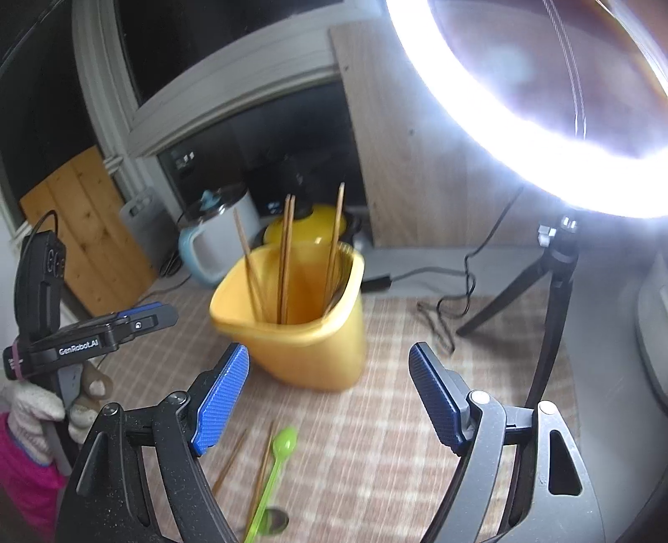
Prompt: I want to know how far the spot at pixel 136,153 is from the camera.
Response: It's about 507 mm away.

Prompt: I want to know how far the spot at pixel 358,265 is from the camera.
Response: It's about 229 mm away.

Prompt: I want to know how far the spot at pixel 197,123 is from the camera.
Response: It's about 448 mm away.

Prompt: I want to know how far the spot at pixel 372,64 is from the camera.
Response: It's about 280 mm away.

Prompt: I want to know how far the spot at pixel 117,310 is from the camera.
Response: It's about 504 mm away.

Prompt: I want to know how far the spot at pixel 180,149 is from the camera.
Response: It's about 553 mm away.

